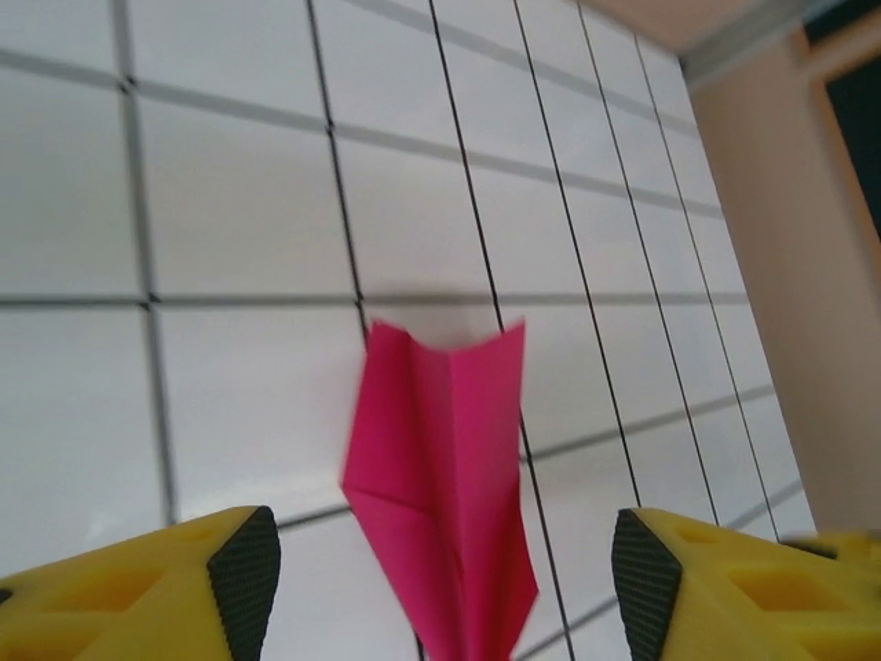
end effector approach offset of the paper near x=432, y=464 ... 14.5 cm
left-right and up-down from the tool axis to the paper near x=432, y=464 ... 0.5 cm to the left and 10.7 cm down
